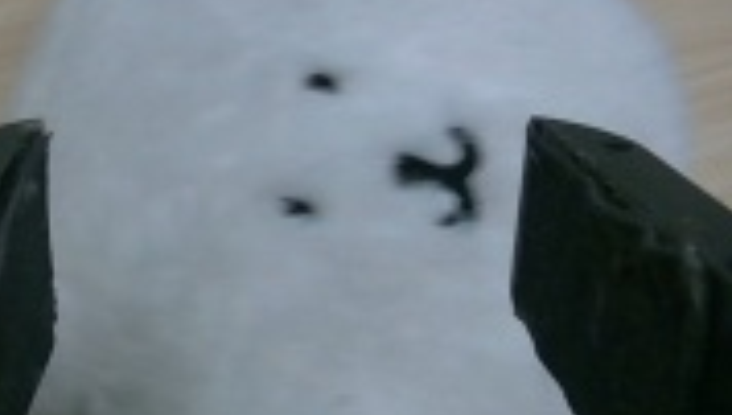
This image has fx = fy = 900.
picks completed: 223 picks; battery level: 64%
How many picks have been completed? 223 picks
Which is farther from the spot the photo was taken from, pixel column 655, row 112 or pixel column 277, row 334? pixel column 655, row 112
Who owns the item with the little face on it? I can't tell who owns it from the photo.
I want to know how far pixel column 409, row 145 is from the camera. Use mm. Digits only. 183
Is pixel column 257, row 285 more distant from the camera than 280 mm? True or false? false
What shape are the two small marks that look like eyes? Small dots, roughly oval
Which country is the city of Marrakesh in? Morocco
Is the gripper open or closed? It's open
Is pixel column 602, row 256 or the plush at column 351, row 244 the nearer one? pixel column 602, row 256
